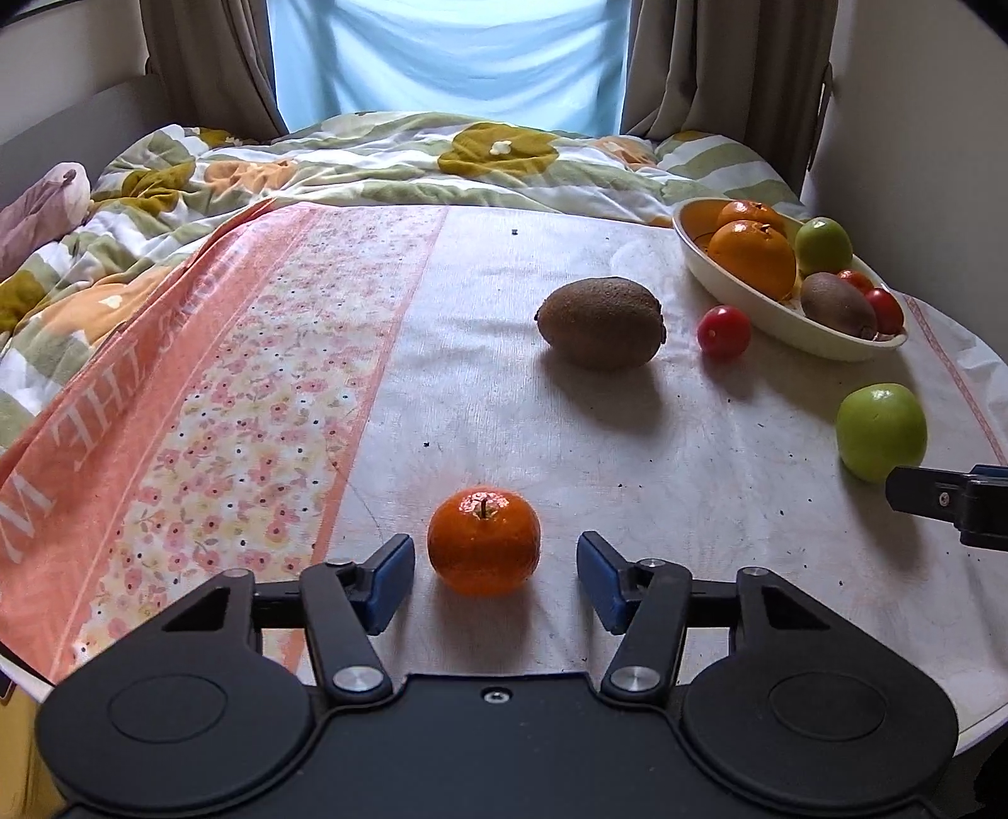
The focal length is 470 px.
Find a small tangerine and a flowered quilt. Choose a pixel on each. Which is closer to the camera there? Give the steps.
Small tangerine: pixel (483, 541), depth ~ 14.0 cm
Flowered quilt: pixel (377, 164), depth ~ 87.0 cm
Compare the depths: 14.0 < 87.0
Answer: small tangerine
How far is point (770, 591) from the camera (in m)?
0.085
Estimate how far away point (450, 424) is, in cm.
20.7
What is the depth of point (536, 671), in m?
0.140
